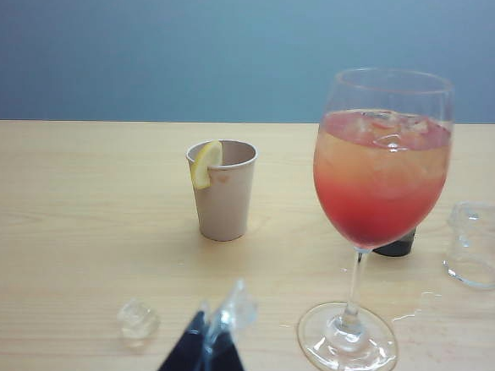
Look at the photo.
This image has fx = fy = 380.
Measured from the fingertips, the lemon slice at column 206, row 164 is 27.7 cm away.
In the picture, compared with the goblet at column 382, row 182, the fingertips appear lower.
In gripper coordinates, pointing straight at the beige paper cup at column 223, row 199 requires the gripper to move down.
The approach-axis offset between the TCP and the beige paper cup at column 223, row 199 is 26.1 cm.
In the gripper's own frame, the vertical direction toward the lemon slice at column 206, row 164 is down.
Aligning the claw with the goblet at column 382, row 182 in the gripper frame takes 8.1 cm to the right and 2.4 cm down.
